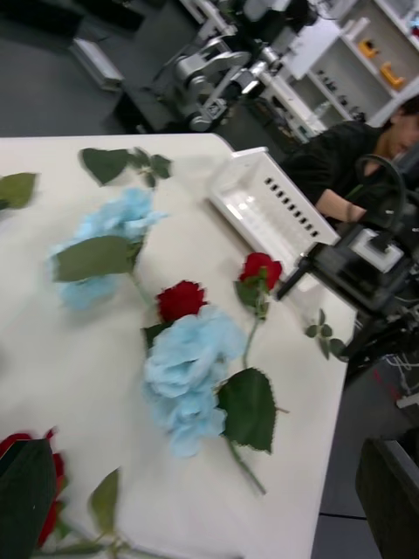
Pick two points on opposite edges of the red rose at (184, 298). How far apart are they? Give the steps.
Real size ≈ 7.0 cm
Endpoints: (159, 306), (204, 293)
Size in pixels = √((204 - 159)² + (306 - 293)²) = 47 px
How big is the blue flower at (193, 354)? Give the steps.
Real size ≈ 12.4 cm
Endpoints: (152, 388), (234, 323)
Size in pixels = √((234 - 152)² + (388 - 323)²) = 105 px
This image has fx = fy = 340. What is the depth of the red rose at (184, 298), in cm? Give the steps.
Depth = focal length × real size / size in pixels = 340 × 7.0 / 47 = 50.6 cm
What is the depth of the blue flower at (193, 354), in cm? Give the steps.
Depth = focal length × real size / size in pixels = 340 × 12.4 / 105 = 40.2 cm
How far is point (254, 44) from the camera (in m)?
2.011
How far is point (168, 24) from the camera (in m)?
4.621
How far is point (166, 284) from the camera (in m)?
0.563
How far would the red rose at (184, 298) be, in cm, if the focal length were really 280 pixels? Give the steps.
Depth = focal length × real size / size in pixels = 280 × 7.0 / 47 = 41.7 cm
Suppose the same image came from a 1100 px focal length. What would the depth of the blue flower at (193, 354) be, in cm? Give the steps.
Depth = focal length × real size / size in pixels = 1100 × 12.4 / 105 = 129.9 cm
